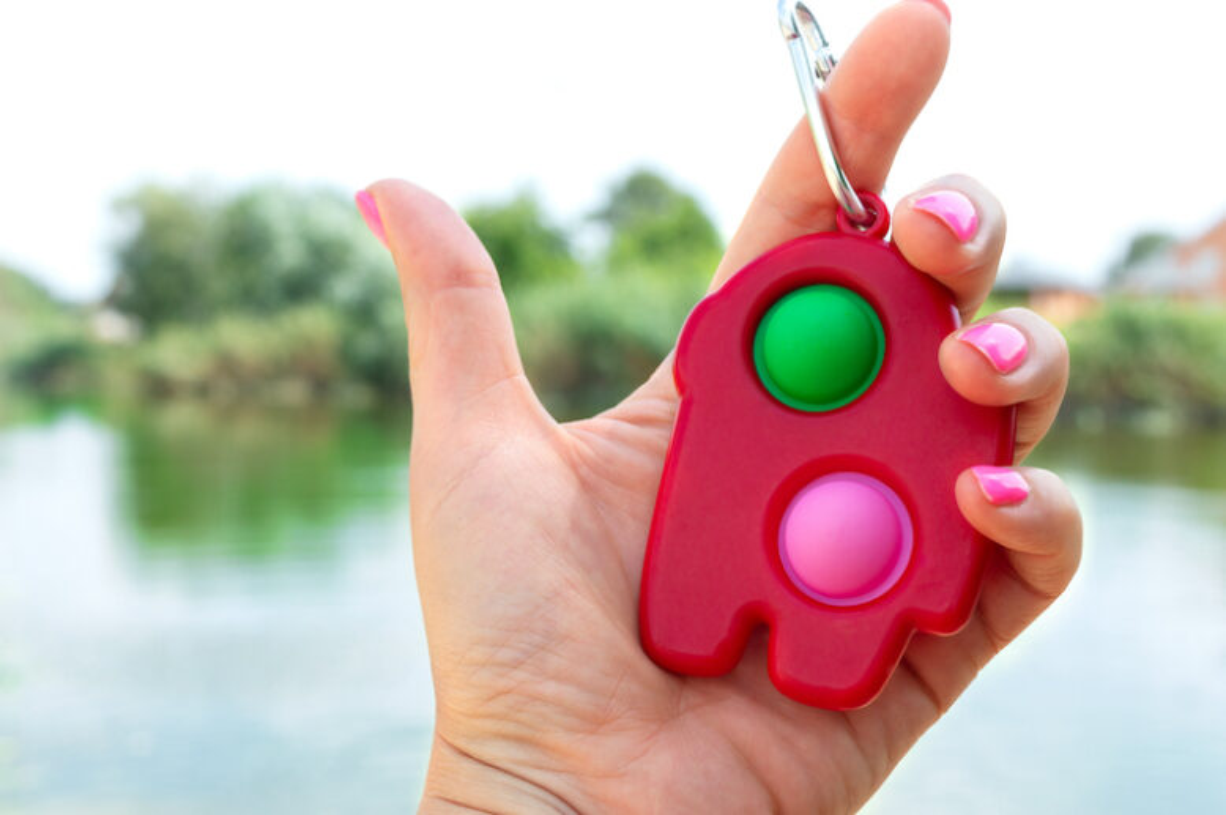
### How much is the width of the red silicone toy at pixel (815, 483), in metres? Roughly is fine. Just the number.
0.07

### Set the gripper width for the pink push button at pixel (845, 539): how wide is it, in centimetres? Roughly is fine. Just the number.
3

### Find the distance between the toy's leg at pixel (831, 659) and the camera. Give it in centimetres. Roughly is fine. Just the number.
34

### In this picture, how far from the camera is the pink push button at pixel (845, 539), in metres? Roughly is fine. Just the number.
0.34

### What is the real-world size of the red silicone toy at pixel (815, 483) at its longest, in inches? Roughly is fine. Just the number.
4

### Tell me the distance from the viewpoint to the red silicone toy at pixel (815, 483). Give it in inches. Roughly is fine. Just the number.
14

